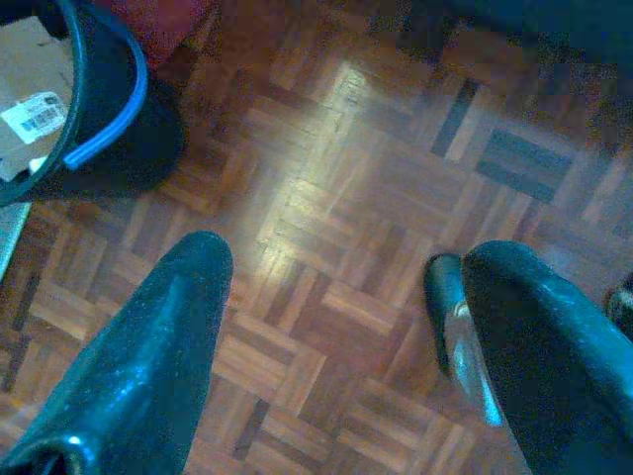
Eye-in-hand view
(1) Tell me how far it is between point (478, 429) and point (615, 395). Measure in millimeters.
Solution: 700
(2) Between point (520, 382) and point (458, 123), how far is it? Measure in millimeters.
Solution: 613
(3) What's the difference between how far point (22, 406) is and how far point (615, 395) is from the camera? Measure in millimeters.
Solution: 720
